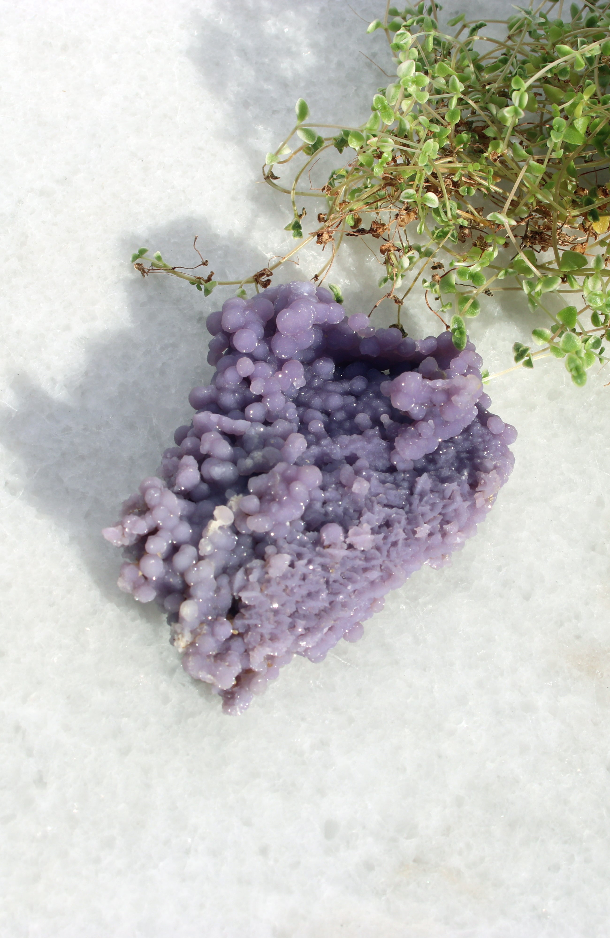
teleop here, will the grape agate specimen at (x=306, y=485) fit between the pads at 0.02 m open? nope
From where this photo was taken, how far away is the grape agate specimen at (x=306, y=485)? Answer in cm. It's 19.7 cm away.
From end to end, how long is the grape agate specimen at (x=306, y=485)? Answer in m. 0.076 m.
